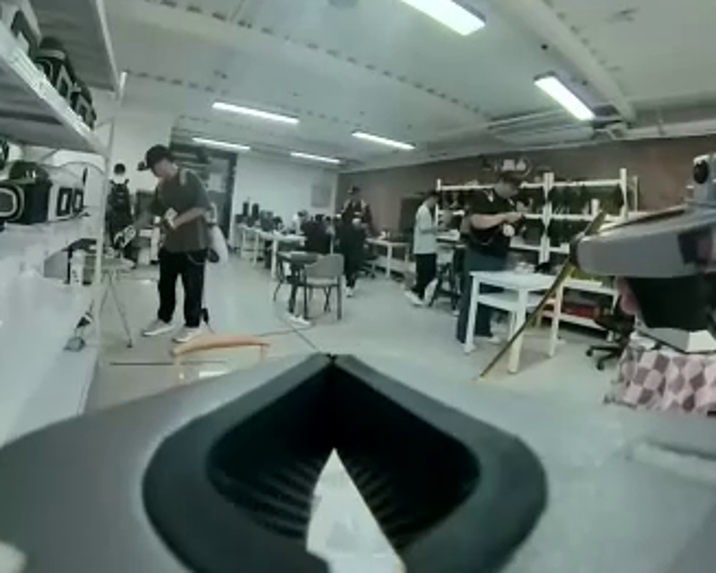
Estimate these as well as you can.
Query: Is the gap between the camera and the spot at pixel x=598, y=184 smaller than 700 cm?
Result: yes
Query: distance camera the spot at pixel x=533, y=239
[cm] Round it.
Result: 410
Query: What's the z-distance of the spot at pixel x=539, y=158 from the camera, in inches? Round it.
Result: 164
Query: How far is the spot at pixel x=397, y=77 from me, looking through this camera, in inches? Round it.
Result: 128
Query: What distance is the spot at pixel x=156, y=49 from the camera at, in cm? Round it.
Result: 254
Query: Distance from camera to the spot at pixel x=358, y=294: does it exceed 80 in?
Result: yes
